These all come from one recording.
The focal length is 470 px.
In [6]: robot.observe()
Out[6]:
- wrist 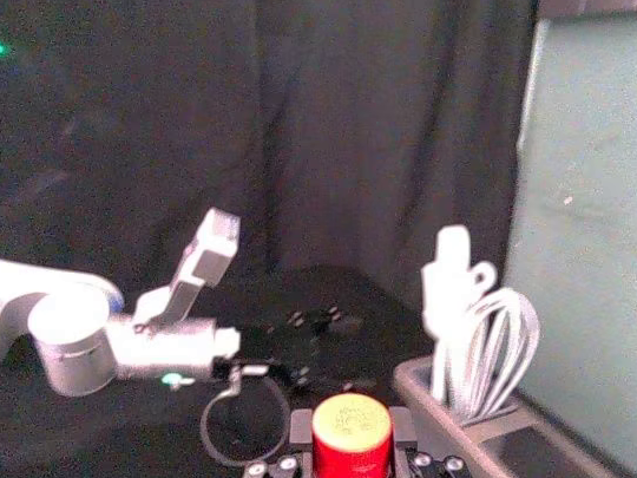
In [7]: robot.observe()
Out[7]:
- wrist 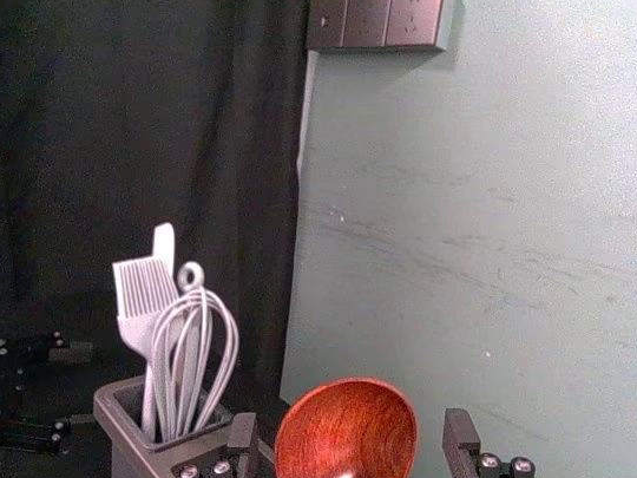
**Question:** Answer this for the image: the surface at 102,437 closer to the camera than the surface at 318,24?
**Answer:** yes

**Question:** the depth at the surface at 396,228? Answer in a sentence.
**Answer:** The camera is 79.6 centimeters from the surface at 396,228.

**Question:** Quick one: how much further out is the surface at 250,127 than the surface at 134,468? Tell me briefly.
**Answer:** Just about 63.3 centimeters.

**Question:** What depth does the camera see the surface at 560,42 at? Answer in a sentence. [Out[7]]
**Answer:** That's 60.2 centimeters.

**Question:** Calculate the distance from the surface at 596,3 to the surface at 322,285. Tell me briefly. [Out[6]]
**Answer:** Estimated: 62.3 centimeters.

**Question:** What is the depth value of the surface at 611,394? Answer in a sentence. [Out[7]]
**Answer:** It's roughly 59.7 centimeters from the lens.

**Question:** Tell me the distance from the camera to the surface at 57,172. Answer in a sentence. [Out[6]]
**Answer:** The surface at 57,172 sits about 71.3 centimeters away.

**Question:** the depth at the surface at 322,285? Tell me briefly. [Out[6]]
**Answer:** Maybe 86.2 centimeters.

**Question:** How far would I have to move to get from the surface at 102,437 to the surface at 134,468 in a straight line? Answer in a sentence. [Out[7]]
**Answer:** My estimate is 27.7 centimeters.

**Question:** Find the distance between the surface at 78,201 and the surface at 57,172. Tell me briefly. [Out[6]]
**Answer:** Looks like 5.2 centimeters.

